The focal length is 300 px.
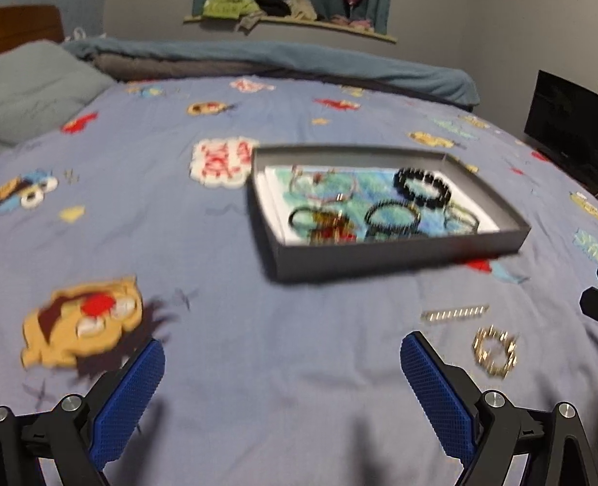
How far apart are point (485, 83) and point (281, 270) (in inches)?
96.56

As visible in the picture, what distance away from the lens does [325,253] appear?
215mm

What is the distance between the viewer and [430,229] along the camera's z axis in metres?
0.300

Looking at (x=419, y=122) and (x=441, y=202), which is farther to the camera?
(x=419, y=122)

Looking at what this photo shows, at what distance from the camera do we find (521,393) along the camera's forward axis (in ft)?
0.480

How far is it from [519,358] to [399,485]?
0.138 m

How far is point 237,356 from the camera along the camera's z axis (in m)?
0.163

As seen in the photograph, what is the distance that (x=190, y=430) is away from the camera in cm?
11.8

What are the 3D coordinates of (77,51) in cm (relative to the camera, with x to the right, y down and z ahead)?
(-88.1, -80.4, 77.6)

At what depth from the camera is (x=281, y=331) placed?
184 millimetres

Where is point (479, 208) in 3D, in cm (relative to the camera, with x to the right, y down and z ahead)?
(24.5, -4.9, 35.1)

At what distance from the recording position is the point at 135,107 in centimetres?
57.8

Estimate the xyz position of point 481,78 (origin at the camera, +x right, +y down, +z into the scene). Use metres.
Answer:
(1.447, -1.296, 1.766)

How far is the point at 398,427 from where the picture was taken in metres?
0.134

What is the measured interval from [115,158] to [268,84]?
2.278 feet

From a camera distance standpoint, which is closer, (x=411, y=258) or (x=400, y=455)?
(x=400, y=455)

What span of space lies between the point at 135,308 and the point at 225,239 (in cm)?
10.0

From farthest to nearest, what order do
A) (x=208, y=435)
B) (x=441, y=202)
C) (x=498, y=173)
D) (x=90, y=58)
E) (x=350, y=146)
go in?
(x=90, y=58)
(x=498, y=173)
(x=350, y=146)
(x=441, y=202)
(x=208, y=435)

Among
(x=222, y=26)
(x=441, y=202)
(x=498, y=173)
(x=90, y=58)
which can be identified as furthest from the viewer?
(x=222, y=26)

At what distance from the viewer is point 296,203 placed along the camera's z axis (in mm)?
310

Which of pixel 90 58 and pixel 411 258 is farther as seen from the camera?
pixel 90 58

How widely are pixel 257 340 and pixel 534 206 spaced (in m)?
0.501

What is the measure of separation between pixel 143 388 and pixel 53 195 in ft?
1.059
